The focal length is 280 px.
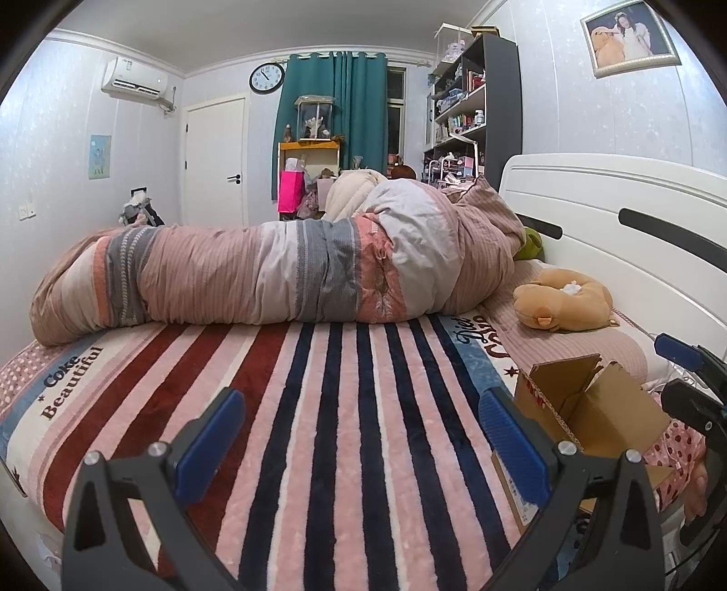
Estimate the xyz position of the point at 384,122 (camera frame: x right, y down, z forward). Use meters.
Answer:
(0.235, -1.962, 2.479)

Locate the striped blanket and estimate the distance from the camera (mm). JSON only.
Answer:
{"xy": [345, 408], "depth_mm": 447}

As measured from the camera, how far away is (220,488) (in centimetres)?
27.4

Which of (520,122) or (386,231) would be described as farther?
(520,122)

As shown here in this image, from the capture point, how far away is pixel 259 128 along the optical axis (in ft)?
8.178

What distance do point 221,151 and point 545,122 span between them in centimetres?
315.8

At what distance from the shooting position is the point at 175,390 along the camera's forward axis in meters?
0.425

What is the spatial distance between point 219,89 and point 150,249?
3.156 m

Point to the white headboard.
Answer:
(636, 218)

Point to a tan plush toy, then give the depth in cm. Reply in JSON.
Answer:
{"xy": [563, 300], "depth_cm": 52.5}

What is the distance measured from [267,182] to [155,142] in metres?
1.482

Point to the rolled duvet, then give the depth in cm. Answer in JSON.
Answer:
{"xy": [272, 273], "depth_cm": 61.4}

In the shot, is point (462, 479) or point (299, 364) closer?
point (462, 479)

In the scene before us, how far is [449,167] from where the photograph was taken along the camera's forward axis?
2022mm

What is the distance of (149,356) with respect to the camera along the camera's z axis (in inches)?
19.73

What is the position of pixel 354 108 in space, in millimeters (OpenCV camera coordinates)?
(-86, -2082, 2380)

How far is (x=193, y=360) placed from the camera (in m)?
0.516

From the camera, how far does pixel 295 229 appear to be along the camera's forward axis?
0.684 m

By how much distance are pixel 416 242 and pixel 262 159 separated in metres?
2.827

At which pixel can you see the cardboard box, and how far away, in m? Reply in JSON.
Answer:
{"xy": [586, 408], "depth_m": 0.289}

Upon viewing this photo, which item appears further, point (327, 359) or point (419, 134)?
point (419, 134)

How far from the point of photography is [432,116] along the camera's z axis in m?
2.219
